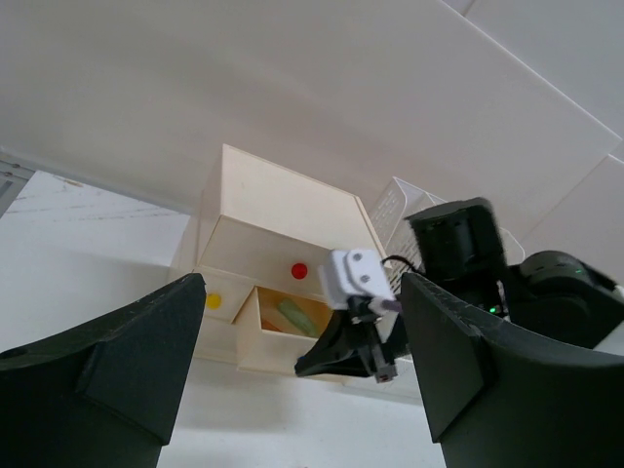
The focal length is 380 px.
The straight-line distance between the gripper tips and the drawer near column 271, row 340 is 295 millimeters.
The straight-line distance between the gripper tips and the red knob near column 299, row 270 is 298 millimeters.
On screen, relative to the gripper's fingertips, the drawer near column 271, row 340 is lower.
